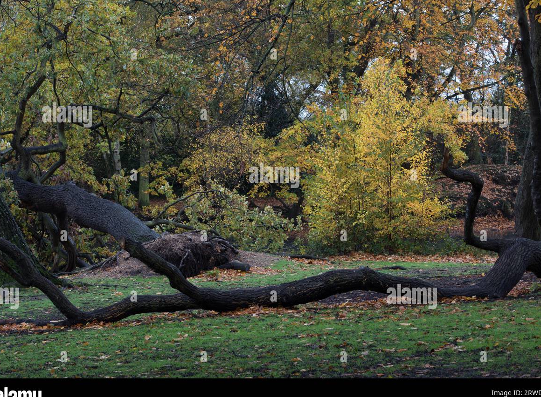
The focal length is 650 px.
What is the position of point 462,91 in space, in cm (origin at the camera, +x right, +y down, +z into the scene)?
(1002, -556, 3384)

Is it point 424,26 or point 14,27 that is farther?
point 424,26

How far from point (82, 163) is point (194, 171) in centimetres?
1281

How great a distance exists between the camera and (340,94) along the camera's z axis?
2504cm

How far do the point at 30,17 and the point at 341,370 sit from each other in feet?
44.0

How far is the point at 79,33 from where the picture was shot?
1638 centimetres

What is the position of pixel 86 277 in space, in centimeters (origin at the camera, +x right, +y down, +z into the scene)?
(-474, 203, 1678)

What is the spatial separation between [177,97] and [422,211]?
1058 centimetres

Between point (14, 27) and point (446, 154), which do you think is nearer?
point (446, 154)

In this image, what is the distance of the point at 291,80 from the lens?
119 feet

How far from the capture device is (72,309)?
30.4ft

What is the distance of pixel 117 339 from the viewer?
8.10m

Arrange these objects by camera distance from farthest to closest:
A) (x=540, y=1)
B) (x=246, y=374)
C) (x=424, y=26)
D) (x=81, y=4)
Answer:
1. (x=424, y=26)
2. (x=81, y=4)
3. (x=540, y=1)
4. (x=246, y=374)

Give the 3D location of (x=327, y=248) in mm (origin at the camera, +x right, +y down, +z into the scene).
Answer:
(2121, 1867, 24351)

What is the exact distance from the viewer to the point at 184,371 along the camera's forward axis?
6.23 m

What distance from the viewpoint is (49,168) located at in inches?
757

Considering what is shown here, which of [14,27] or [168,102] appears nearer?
[14,27]

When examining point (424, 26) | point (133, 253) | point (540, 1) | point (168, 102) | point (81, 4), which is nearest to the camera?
point (133, 253)

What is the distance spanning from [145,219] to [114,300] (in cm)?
2428

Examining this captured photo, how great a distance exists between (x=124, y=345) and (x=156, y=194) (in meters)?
24.4

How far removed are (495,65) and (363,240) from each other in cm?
1581

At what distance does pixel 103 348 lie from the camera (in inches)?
297

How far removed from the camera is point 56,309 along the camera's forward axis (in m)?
11.3
